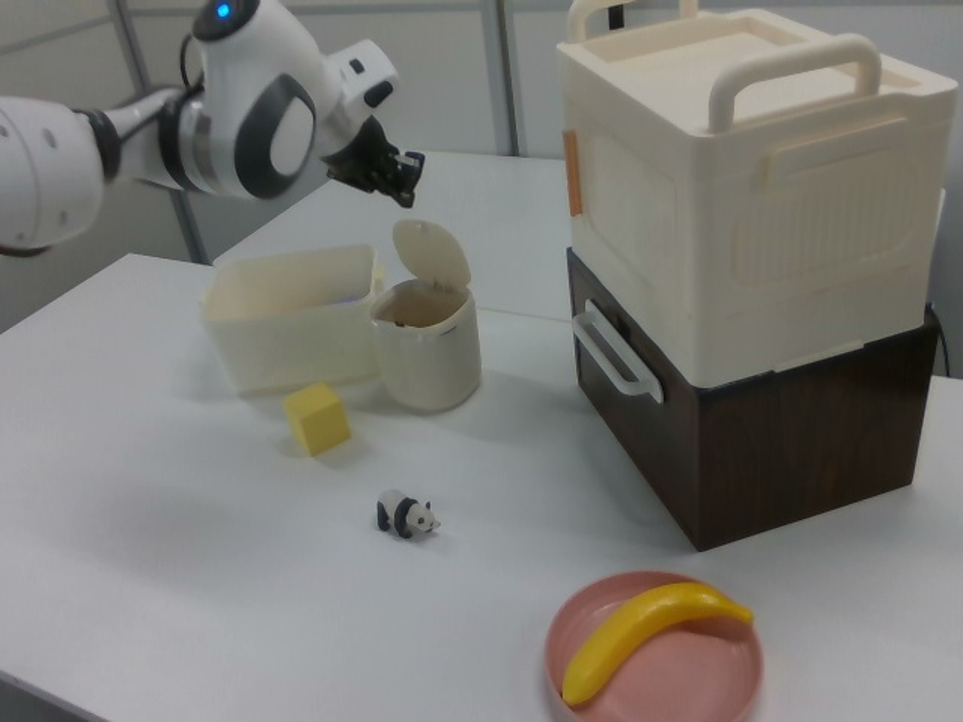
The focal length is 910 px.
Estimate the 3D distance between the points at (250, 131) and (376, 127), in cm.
20.3
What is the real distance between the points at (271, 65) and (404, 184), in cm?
26.3
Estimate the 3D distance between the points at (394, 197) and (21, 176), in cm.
53.6
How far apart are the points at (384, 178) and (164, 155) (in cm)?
26.5
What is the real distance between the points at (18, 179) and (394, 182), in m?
0.507
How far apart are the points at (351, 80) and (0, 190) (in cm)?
40.8
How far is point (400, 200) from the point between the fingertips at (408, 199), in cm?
2.0
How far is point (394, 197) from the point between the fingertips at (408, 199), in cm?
2.8
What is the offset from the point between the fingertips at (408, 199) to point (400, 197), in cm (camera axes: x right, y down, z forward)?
-0.7, 0.3, -2.7
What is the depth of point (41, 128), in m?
0.623
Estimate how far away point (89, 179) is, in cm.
65.2
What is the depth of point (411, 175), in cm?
102.6
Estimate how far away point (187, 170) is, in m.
0.843
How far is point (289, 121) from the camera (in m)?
0.825
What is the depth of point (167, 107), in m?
0.846
